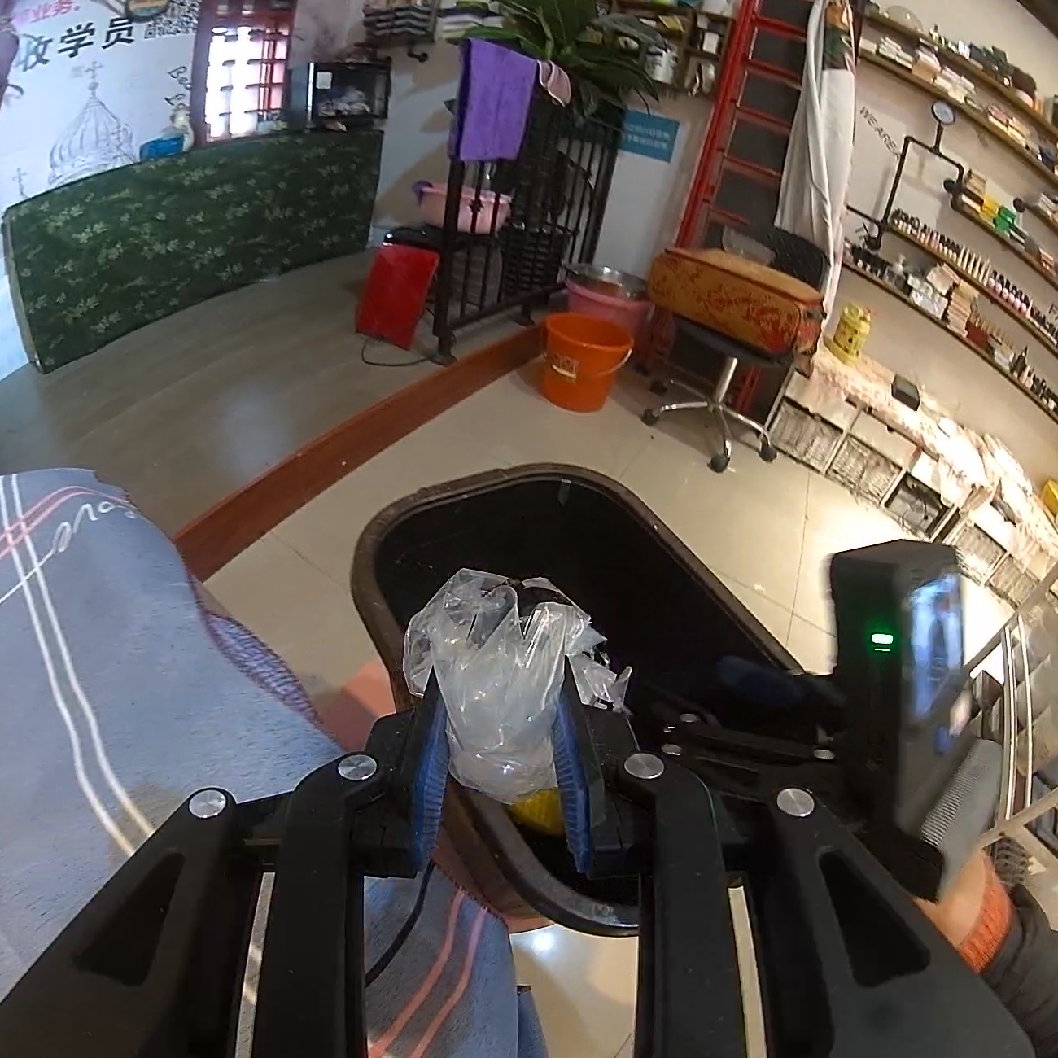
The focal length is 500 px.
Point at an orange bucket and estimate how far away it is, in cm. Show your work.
Pixel: (587, 363)
Edges: (545, 354), (617, 372)
Span in the image = √((617 − 545)² + (372 − 354)²) = 74 px
Physical span ≈ 23.0 cm
Depth = focal length × physical span / span in the image = 500 × 23.0 / 74 = 155.4 cm
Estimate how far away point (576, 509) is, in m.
0.37
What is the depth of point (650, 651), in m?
0.36
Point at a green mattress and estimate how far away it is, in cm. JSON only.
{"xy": [192, 237], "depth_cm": 145.6}
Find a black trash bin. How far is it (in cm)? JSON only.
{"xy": [420, 505], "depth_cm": 31.8}
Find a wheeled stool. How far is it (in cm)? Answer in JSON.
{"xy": [721, 383], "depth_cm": 148.0}
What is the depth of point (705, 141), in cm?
120.7
